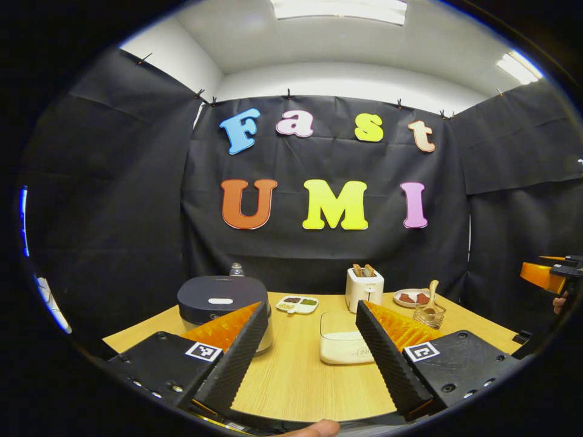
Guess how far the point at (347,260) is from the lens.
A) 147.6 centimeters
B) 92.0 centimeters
B
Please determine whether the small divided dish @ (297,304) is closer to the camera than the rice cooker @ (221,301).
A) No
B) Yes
A
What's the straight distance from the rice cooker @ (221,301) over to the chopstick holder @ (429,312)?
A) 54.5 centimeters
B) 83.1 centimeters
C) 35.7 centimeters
A
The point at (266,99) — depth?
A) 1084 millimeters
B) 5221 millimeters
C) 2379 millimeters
A
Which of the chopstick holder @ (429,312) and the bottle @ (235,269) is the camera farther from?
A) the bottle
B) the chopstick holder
A
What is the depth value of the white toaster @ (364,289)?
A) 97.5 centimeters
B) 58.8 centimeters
B
